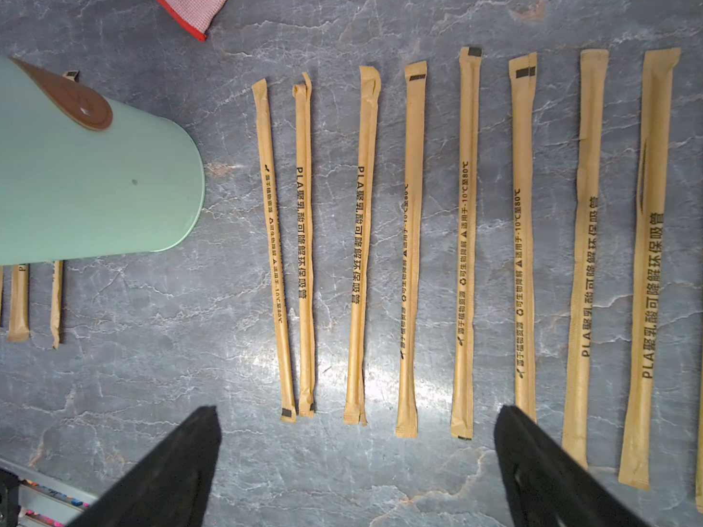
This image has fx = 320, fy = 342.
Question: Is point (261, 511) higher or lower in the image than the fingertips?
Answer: Point (261, 511) is lower in the image.

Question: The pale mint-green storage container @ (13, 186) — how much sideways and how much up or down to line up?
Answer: Correction is 15.4 cm left and 4.4 cm up.

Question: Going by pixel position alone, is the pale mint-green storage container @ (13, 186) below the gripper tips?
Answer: Nope.

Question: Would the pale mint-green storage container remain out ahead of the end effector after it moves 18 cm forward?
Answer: Nope

